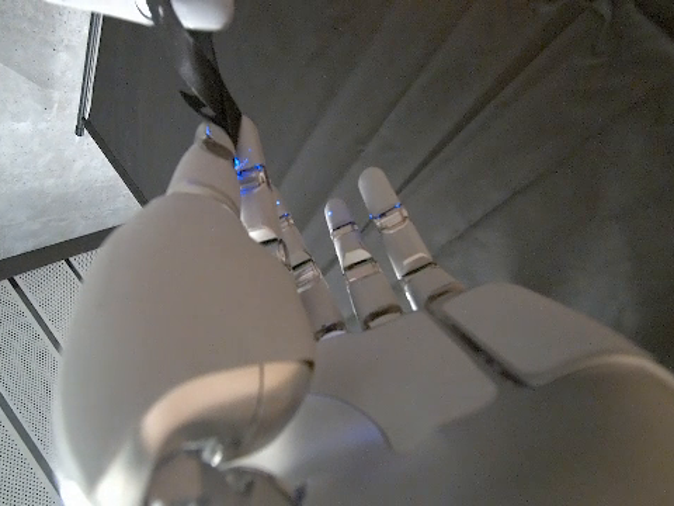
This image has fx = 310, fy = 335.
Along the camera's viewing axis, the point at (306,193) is 22.4 inches out.
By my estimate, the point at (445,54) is 17.8 inches from the camera.
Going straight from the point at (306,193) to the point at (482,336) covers 20.5 inches.
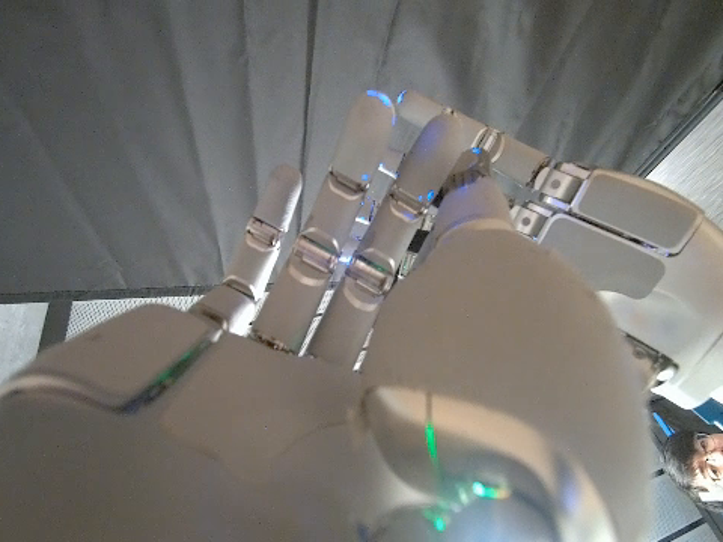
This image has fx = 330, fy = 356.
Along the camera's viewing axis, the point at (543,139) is 26.3 inches out.
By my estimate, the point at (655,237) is 6.0 inches from the camera.
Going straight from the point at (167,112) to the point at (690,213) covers 21.8 inches.
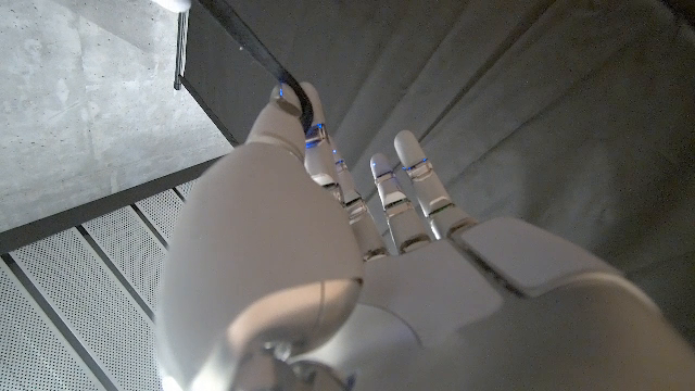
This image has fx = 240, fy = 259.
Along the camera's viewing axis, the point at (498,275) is 2.4 inches out.
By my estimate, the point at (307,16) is 21.2 inches from the camera.
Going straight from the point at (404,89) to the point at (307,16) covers 10.6 inches.
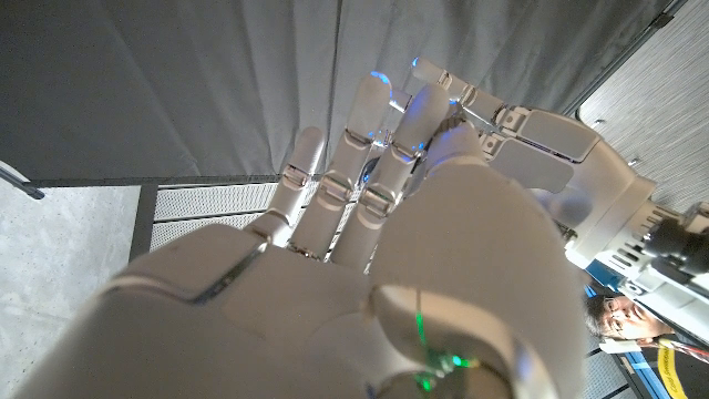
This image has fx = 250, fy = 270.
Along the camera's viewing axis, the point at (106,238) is 41.3 inches out.
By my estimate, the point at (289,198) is 5.2 inches from the camera.
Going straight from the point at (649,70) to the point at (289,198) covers 84.1 inches.
